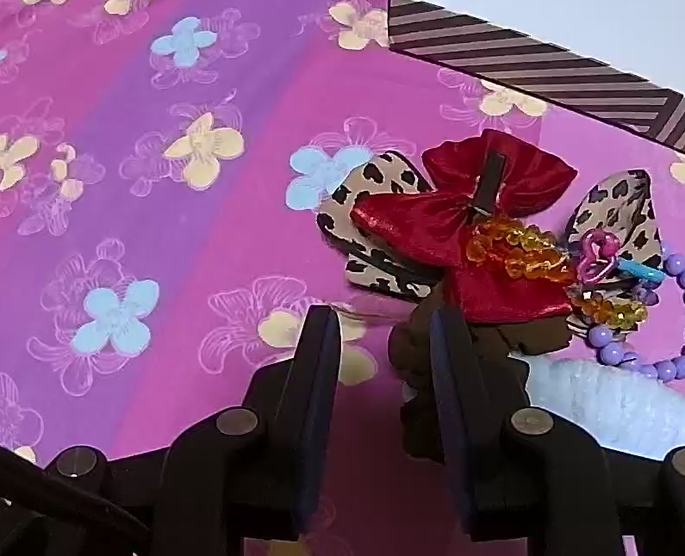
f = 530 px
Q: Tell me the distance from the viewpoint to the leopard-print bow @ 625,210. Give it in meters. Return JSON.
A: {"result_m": 0.188}
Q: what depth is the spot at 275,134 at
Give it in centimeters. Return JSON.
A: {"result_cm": 24.4}
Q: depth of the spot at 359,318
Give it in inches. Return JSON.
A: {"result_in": 8.1}
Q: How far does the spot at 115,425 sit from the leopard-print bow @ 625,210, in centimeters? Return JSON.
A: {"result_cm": 21.8}
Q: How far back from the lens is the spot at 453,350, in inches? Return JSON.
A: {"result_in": 4.0}
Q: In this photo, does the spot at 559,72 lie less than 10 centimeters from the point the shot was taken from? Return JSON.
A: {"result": false}
